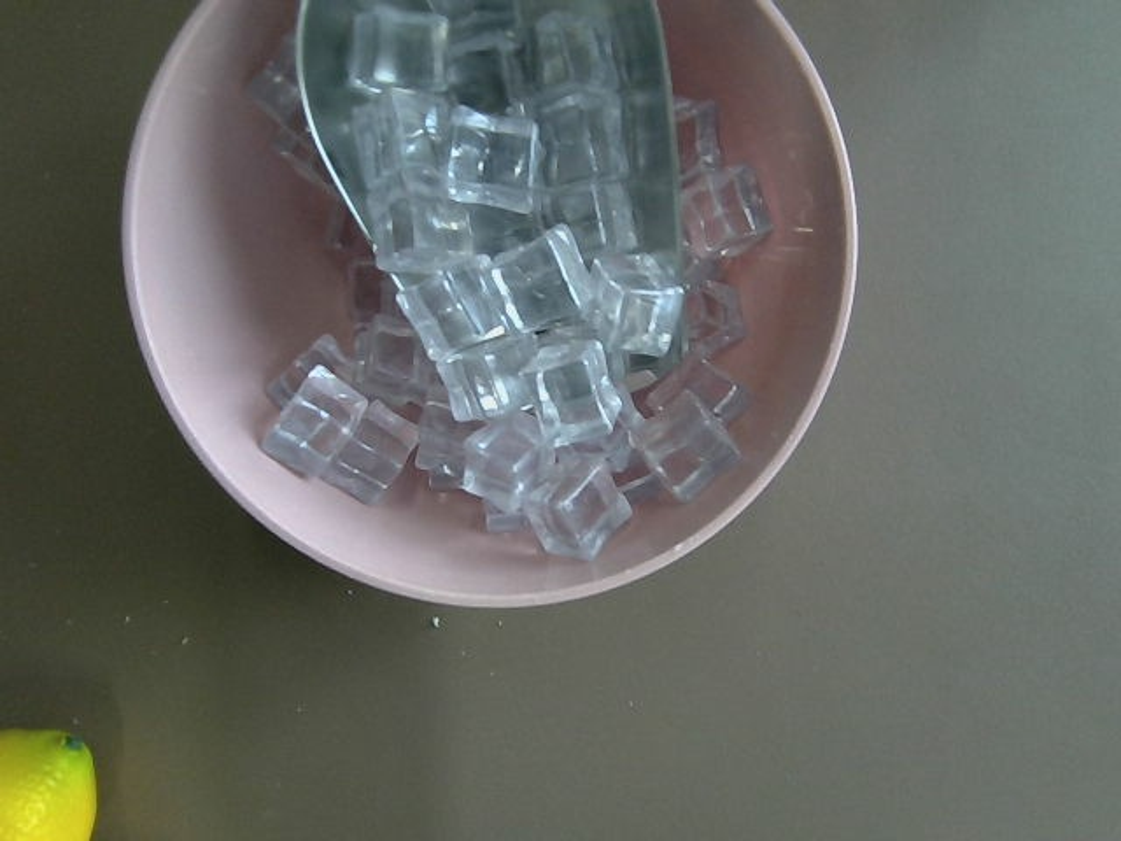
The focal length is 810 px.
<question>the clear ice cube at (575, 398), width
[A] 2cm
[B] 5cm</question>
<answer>[A]</answer>
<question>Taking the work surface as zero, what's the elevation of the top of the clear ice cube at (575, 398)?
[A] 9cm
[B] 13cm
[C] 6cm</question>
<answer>[A]</answer>
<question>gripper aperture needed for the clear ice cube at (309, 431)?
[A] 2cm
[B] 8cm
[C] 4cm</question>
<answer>[A]</answer>
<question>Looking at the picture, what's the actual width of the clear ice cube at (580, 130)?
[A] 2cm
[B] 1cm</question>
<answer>[A]</answer>
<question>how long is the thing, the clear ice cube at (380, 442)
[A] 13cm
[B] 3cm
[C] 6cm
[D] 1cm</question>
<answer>[B]</answer>
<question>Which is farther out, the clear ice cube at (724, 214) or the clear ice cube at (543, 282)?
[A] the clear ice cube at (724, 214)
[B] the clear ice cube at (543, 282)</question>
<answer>[A]</answer>
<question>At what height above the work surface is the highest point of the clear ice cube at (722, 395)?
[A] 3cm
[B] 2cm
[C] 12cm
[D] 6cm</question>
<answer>[D]</answer>
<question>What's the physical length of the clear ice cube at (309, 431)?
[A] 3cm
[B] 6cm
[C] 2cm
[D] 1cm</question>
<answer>[A]</answer>
